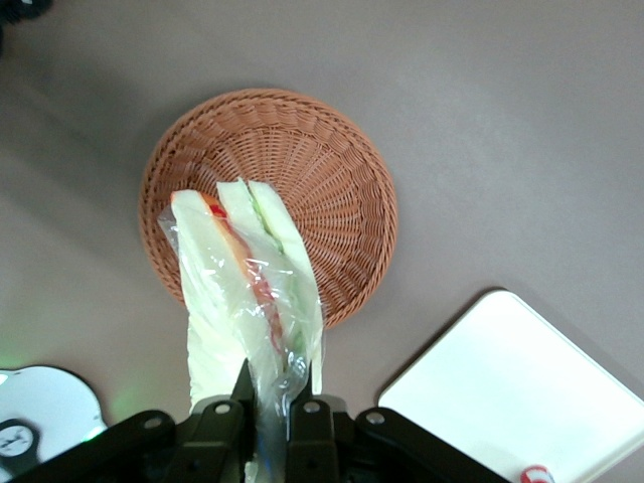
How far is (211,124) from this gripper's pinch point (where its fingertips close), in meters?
0.334

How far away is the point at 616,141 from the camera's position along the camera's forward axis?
0.467m

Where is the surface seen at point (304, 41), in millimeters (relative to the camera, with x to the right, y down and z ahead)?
(-22, -227, 430)

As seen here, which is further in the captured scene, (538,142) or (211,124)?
(538,142)

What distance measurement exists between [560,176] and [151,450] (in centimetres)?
52.7

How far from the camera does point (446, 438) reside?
0.613 meters

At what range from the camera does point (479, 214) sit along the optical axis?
0.496 metres

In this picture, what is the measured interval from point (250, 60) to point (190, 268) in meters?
0.362

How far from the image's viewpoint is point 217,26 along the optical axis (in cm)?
42.4

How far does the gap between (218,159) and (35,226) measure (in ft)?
0.855

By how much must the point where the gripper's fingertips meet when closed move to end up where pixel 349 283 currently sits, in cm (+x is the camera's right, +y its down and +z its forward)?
(4.3, -0.7, 32.4)

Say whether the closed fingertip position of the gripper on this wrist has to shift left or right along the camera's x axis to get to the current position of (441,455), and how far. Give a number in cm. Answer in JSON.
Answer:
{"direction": "right", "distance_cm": 4.0}

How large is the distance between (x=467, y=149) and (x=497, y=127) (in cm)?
4.2

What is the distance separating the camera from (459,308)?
54.0 centimetres

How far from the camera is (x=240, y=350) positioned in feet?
0.464

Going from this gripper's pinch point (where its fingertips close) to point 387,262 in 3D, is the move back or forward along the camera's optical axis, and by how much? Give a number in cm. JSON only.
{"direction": "forward", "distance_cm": 29.5}

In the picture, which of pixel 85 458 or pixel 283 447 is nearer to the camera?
pixel 85 458

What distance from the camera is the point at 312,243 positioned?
492mm

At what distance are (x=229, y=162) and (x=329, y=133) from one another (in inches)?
4.88

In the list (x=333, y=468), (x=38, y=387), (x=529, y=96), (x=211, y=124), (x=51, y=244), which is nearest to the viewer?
(x=333, y=468)

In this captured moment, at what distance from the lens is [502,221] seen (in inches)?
19.64

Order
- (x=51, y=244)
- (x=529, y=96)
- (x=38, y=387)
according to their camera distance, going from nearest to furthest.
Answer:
(x=529, y=96) → (x=51, y=244) → (x=38, y=387)

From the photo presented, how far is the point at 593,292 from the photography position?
53.2cm

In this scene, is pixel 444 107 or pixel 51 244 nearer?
pixel 444 107

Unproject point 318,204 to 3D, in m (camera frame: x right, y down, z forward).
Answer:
(-0.008, -0.051, 0.477)

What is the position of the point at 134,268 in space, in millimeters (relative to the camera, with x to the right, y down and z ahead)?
(-253, 29, 517)
